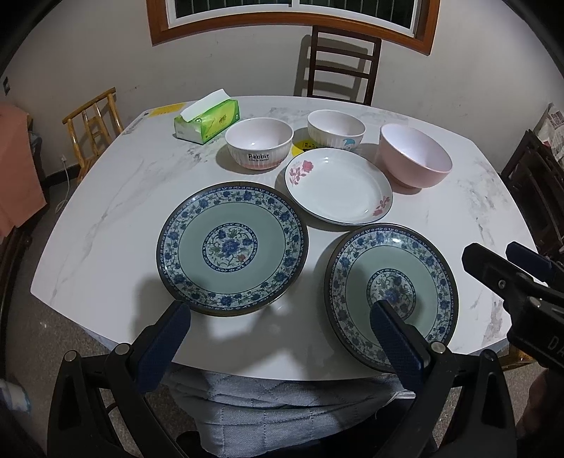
- In three-dimensional space, how far apart are the spot at (x=252, y=54) and the spot at (x=414, y=236)?
(A) 238 centimetres
(B) 55 centimetres
(C) 115 centimetres
(D) 495 centimetres
- (C)
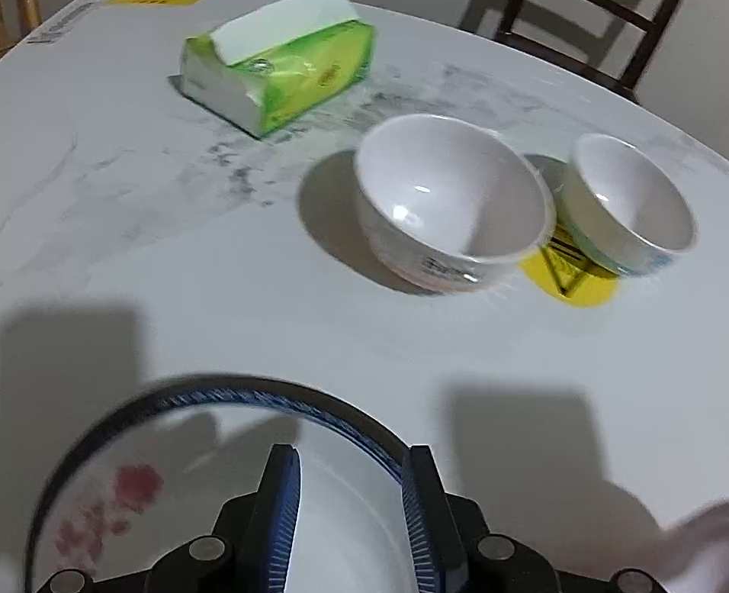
- In three-dimensional space, how far apart are the spot at (x=130, y=479) and the spot at (x=574, y=275)?
(A) 17 centimetres
(B) 55 centimetres
(C) 99 centimetres
(D) 31 centimetres
- (D)
